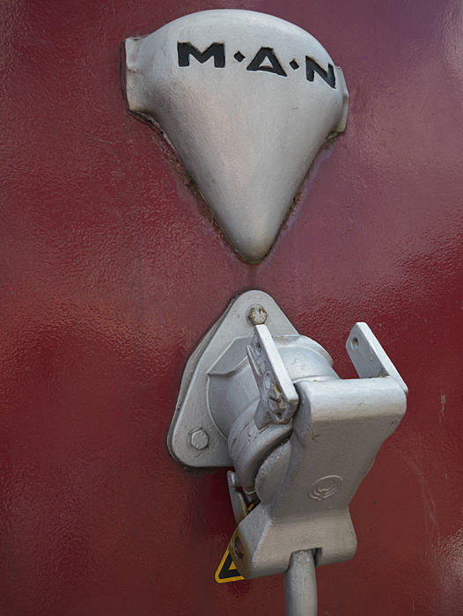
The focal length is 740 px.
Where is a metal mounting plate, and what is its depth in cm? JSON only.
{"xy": [199, 380], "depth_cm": 52.6}
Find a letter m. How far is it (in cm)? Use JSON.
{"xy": [203, 55], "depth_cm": 51.2}
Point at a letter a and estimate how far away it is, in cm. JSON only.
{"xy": [270, 60], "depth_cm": 51.9}
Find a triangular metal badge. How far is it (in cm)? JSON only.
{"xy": [238, 112], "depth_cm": 51.5}
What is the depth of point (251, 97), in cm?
51.5
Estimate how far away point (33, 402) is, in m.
0.499
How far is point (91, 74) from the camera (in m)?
0.529
